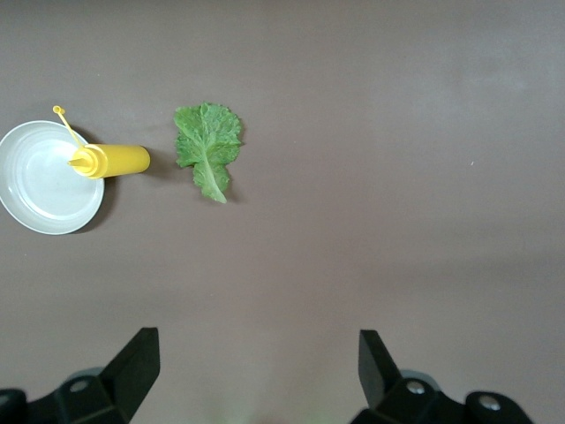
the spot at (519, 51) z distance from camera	54 cm.
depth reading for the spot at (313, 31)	55 cm.
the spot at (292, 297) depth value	62 cm.
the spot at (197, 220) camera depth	61 cm.
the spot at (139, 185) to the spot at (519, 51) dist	67 cm.
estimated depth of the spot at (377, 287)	61 cm.
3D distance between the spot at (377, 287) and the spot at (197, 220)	34 cm.
